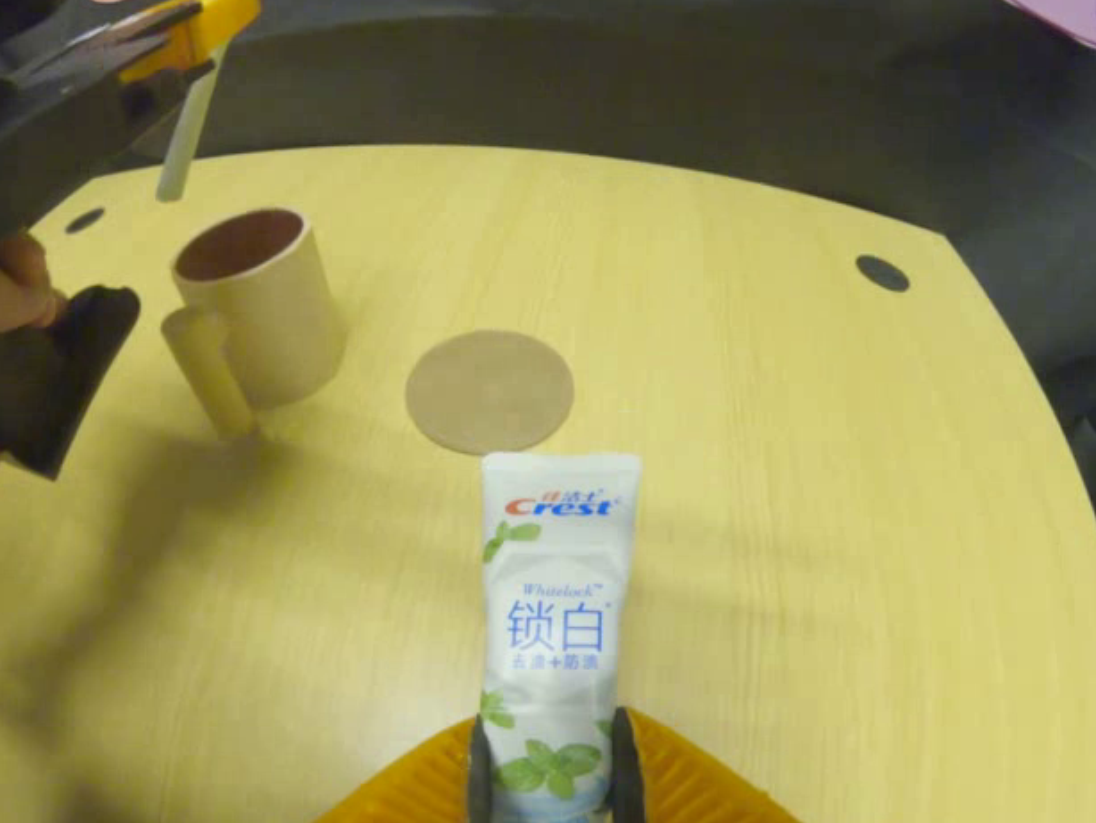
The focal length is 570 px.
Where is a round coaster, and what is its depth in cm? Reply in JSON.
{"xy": [493, 386], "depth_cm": 30.5}
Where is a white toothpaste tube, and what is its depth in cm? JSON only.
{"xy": [556, 497], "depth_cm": 15.4}
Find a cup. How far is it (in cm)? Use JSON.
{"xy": [254, 336], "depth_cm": 24.5}
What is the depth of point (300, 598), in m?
0.229
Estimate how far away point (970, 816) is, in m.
0.175
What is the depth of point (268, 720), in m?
0.195
